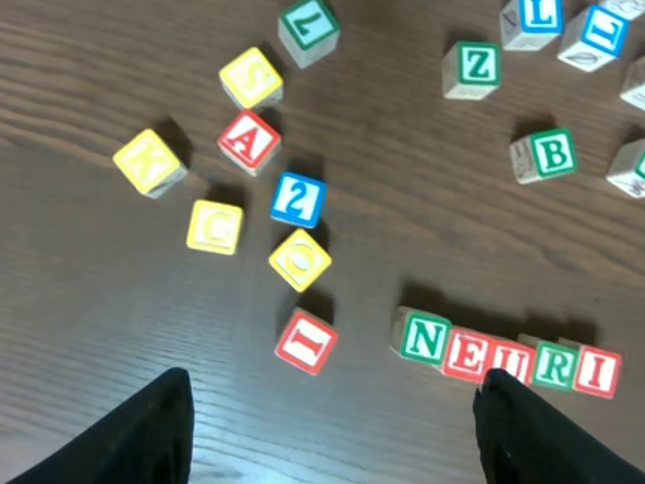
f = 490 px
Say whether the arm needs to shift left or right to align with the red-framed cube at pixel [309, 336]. The red-framed cube at pixel [309, 336]? left.
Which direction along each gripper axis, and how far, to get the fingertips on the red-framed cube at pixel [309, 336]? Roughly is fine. The fingertips will meet the red-framed cube at pixel [309, 336] after a gripper-frame move of 1 cm to the left, 12 cm down and 17 cm forward.
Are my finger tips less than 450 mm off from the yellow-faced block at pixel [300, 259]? yes
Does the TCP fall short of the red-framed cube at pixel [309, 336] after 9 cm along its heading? yes
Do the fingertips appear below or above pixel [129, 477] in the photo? In the photo, the fingertips are above pixel [129, 477].
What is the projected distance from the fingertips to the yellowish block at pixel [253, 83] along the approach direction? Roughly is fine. It's 25 cm.
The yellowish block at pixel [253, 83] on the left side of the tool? yes
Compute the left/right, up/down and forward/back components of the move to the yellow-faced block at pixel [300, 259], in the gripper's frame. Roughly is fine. You'd move 2 cm to the left, 8 cm down and 19 cm forward.
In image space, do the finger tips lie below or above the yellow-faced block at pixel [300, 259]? The finger tips appear below the yellow-faced block at pixel [300, 259] in the picture.
